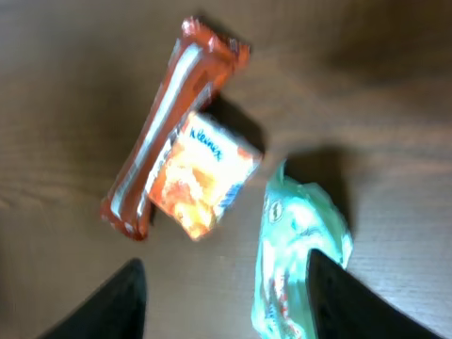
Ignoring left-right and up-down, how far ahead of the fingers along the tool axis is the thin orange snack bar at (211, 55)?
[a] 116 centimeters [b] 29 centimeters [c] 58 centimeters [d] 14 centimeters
[d]

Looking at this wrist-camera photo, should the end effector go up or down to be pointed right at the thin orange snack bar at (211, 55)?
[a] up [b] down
[a]

